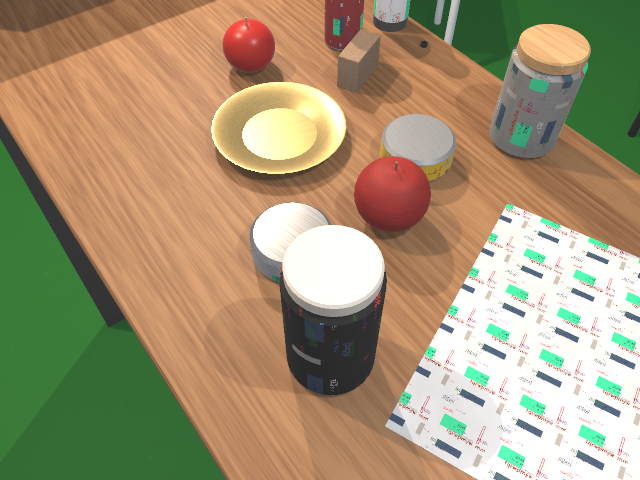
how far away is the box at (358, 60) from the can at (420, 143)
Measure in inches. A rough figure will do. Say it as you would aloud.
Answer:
Six inches
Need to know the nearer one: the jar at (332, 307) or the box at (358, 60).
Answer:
The jar
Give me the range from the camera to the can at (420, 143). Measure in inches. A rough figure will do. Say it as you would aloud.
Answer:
Twenty-seven inches
